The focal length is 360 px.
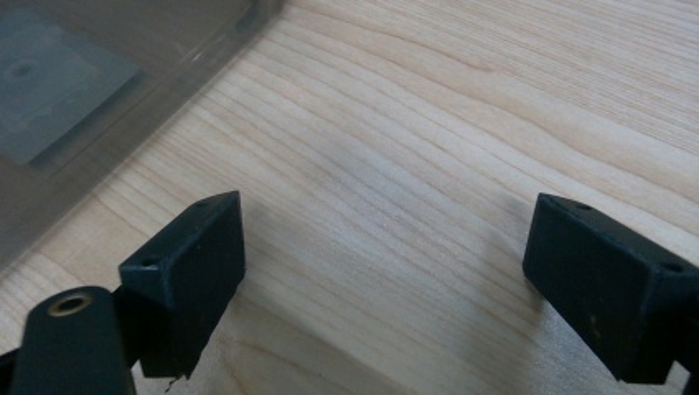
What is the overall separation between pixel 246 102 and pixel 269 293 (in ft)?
0.23

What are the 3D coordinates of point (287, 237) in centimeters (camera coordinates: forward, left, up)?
(10.5, 1.8, -1.2)

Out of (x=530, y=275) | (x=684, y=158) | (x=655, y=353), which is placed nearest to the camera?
(x=655, y=353)

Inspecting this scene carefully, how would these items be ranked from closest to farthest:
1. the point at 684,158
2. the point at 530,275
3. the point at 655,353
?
the point at 655,353, the point at 530,275, the point at 684,158

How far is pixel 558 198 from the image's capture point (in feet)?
0.27

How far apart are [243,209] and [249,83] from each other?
2.07 inches

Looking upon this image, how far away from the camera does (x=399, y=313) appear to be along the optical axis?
95mm

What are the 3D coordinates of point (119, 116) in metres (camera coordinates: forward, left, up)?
(0.126, 0.081, 0.029)

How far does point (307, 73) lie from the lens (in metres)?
0.14

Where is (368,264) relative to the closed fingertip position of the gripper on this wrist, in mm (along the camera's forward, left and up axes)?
(-11, 3, -12)

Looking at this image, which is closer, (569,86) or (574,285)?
(574,285)

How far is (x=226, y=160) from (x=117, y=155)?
3.7 centimetres

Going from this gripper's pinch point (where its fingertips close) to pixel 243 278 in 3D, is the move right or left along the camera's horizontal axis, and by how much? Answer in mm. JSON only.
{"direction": "left", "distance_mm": 38}

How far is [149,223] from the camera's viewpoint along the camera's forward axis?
107mm

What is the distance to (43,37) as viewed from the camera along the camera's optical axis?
0.477 feet

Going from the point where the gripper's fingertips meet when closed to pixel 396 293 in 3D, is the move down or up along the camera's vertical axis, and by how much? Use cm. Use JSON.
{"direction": "down", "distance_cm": 2.0}

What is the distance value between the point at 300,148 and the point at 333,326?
0.06 m

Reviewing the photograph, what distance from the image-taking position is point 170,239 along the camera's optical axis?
6.7 cm

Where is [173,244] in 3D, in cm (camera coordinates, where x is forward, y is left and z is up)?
(6.5, 3.2, -0.9)

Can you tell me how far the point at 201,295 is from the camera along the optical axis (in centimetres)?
7.0

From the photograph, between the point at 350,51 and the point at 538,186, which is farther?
the point at 350,51

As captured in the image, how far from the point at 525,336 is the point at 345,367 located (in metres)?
0.05

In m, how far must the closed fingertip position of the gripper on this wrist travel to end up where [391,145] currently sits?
0.03

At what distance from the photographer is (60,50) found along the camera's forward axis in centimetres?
14.2

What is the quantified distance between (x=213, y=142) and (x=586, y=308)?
0.11m

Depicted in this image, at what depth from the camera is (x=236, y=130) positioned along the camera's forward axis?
123 mm

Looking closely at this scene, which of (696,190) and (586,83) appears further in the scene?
(586,83)
